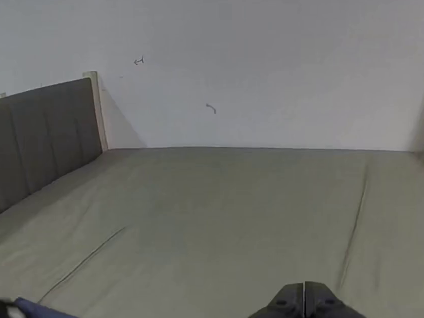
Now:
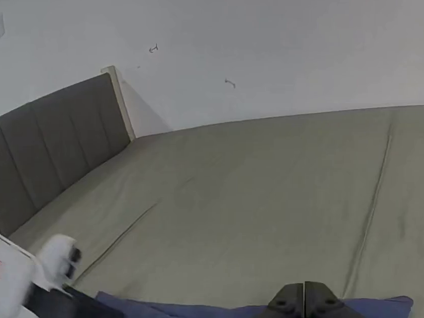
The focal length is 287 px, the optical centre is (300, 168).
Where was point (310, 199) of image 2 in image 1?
[286, 241]
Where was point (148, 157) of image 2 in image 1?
[120, 173]
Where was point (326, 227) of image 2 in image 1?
[302, 272]
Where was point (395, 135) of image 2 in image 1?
[372, 181]
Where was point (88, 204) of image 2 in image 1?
[55, 215]
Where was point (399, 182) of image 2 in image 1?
[374, 230]
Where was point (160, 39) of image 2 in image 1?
[147, 52]
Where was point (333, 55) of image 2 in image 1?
[318, 93]
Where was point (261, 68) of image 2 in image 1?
[244, 97]
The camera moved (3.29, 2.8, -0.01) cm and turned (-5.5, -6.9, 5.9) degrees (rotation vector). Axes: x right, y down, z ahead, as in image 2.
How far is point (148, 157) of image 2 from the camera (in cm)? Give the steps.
Match in image 1: (120, 173)
Lens distortion: too large to triangulate
Estimated depth ~ 96.7 cm
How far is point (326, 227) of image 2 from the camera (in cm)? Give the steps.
Match in image 1: (302, 272)
Lens distortion: too large to triangulate
Estimated depth ~ 48.5 cm
